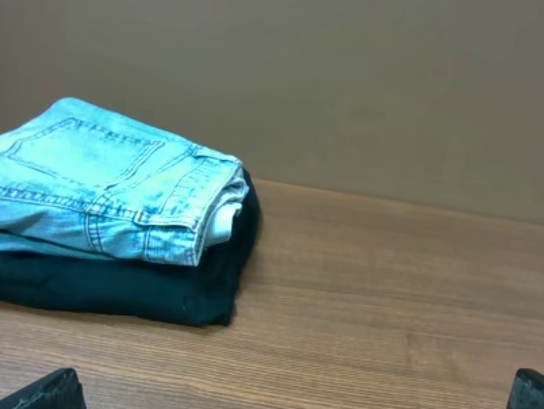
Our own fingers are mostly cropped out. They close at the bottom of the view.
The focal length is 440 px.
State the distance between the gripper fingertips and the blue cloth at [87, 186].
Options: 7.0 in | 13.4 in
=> 13.4 in
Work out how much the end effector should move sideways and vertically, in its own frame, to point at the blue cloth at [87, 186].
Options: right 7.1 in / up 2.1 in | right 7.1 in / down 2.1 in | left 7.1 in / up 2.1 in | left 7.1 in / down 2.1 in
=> left 7.1 in / down 2.1 in
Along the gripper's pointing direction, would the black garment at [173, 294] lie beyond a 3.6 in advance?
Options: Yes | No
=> Yes
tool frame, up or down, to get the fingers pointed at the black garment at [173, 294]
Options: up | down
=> down
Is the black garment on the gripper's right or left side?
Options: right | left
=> left
